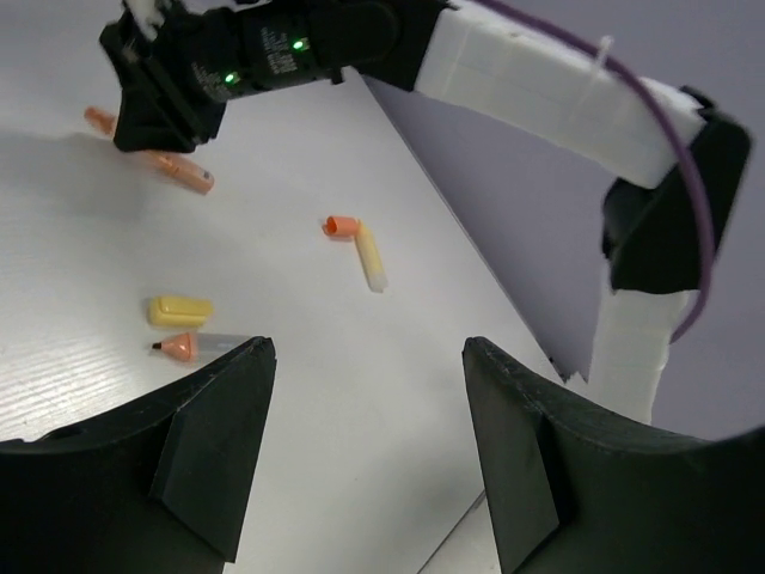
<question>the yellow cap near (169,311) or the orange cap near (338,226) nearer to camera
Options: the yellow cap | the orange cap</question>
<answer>the yellow cap</answer>
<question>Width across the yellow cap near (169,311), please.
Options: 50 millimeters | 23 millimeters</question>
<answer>23 millimeters</answer>
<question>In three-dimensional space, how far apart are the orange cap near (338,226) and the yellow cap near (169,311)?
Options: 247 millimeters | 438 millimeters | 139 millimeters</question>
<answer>247 millimeters</answer>
